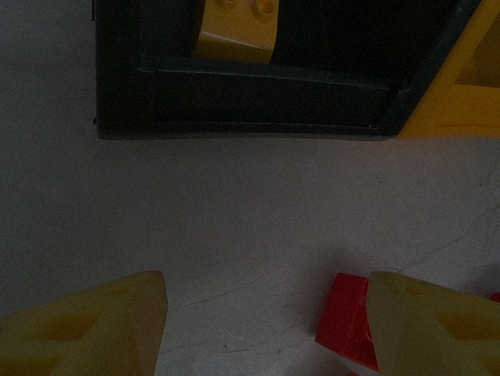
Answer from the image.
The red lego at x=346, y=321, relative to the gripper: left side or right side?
Right
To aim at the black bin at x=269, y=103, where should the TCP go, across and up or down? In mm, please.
1 millimetre right and 35 millimetres up
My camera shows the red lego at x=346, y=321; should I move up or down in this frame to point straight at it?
Down
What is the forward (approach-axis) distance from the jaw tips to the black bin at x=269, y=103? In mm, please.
48 millimetres
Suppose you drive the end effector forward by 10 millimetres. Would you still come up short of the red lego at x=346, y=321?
Yes
